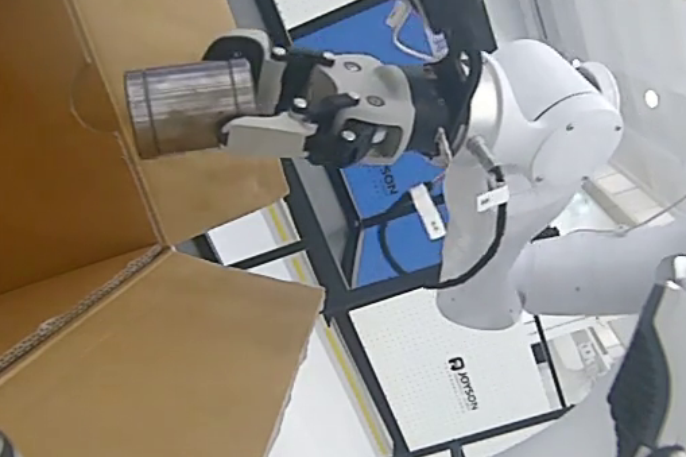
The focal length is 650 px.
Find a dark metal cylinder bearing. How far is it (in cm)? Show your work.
Location: (178, 113)
Edges: (129, 116), (253, 97)
Span in pixels = √((253 - 129)² + (116 - 97)²) = 125 px
Real span ≈ 6.9 cm
Depth = focal length × real span / span in pixels = 650 × 6.9 / 125 = 35.9 cm
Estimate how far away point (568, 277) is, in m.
0.636
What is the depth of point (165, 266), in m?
0.439
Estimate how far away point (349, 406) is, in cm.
363.3
